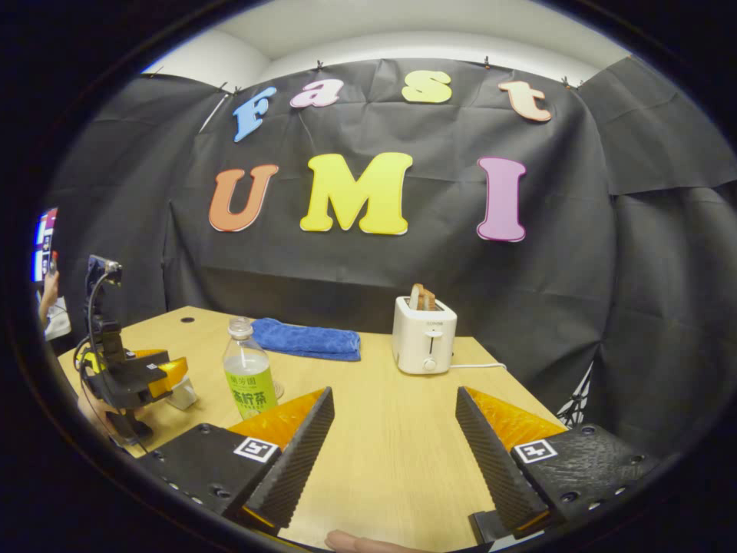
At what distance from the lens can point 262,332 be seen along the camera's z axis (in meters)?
0.677

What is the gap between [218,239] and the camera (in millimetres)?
906

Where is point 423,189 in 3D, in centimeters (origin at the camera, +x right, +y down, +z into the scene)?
(16.5, -31.1, 72.2)

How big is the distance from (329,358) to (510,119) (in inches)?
42.40

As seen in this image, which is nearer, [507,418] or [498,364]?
[507,418]

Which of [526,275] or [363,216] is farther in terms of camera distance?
[363,216]

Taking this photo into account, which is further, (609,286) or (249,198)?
(249,198)

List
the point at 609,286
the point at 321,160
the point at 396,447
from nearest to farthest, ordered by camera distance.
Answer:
the point at 396,447, the point at 609,286, the point at 321,160

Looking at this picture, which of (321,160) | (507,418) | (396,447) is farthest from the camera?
(321,160)

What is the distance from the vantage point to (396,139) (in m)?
0.750

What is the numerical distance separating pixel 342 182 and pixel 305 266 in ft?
1.131

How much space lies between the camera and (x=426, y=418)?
0.347 metres

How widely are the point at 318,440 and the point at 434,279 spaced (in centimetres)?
67.0

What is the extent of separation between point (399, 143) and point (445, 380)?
83.3cm

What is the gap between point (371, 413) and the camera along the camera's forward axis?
1.212 ft

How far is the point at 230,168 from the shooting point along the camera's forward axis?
903mm

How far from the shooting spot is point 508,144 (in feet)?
2.066

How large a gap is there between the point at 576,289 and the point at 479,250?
0.344 meters

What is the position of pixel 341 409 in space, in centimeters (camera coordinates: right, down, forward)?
(-5.5, 26.4, 37.9)

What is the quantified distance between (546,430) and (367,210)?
776 mm

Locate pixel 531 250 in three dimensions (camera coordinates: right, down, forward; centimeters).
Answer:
(47.6, -9.3, 61.6)

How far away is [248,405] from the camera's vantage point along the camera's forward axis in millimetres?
242

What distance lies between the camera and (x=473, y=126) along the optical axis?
676 millimetres
